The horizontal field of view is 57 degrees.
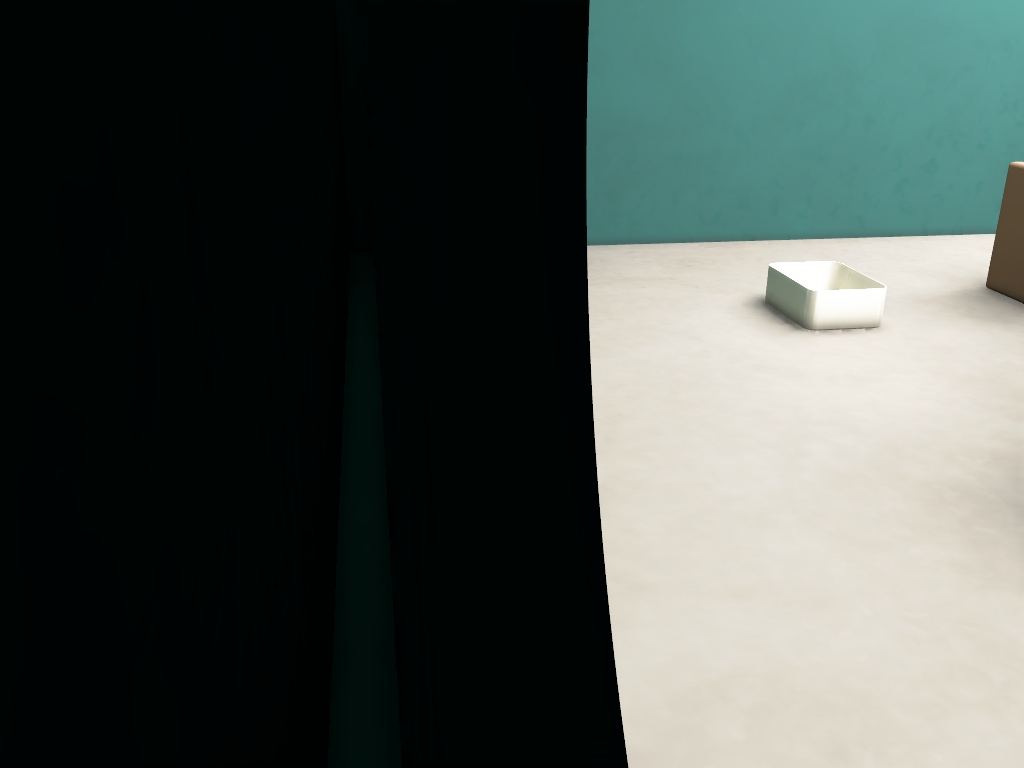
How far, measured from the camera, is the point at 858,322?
247.4 cm

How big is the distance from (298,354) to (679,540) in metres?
0.78

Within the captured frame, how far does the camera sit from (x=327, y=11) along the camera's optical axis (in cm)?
218.1

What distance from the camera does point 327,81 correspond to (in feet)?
6.47

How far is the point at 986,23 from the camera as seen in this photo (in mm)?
3304

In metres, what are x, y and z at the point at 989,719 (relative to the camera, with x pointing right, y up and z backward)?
(0.558, -0.392, -1.099)

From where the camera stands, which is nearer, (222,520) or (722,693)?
(222,520)

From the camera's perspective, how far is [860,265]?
312.9 cm

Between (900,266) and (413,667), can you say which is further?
(900,266)

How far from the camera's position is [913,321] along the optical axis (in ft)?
8.37

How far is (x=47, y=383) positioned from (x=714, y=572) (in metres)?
1.27

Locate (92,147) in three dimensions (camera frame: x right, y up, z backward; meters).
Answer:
(-0.117, 0.066, -0.261)

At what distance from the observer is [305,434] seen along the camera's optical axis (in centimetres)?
94.7

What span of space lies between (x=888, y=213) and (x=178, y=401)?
356.2cm

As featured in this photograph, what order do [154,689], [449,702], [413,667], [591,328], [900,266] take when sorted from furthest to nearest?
[900,266], [591,328], [154,689], [413,667], [449,702]

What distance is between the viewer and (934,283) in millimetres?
2920

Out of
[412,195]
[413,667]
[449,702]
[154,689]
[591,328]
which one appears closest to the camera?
[449,702]

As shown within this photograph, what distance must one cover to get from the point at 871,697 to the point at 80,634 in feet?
3.60

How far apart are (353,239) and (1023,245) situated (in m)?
2.09

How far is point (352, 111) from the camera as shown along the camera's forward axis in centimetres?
309.5

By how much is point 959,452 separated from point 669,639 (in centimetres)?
86.2

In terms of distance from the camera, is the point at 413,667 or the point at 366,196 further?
the point at 366,196

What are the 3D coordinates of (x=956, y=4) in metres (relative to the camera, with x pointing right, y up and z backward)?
(1.544, 1.318, -3.264)
